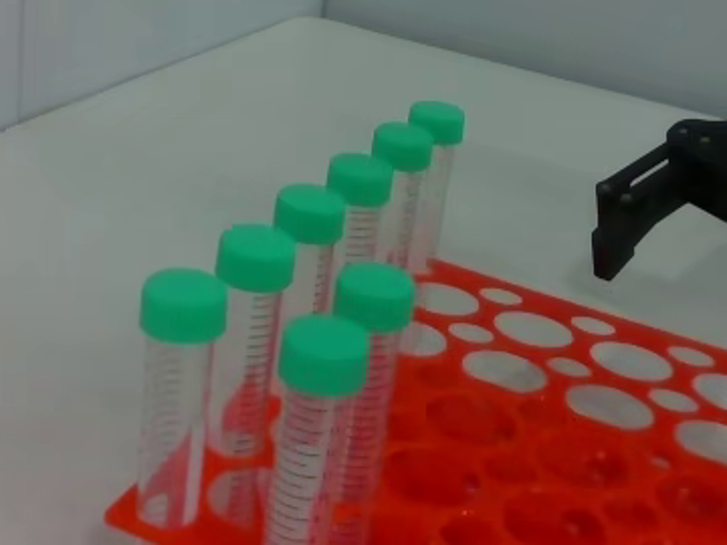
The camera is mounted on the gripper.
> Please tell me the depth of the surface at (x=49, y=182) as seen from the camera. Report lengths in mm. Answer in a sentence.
It's about 613 mm away.
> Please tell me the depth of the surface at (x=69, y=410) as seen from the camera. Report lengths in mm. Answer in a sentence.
It's about 445 mm away.
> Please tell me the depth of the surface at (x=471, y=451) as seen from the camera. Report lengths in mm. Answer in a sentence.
It's about 366 mm away.
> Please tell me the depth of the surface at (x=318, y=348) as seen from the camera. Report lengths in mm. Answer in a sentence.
It's about 278 mm away.
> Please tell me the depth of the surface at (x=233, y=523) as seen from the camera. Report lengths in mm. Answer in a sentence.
It's about 324 mm away.
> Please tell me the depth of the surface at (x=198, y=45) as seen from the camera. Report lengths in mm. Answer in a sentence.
It's about 826 mm away.
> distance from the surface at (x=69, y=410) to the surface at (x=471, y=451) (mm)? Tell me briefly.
Best guess: 159 mm.
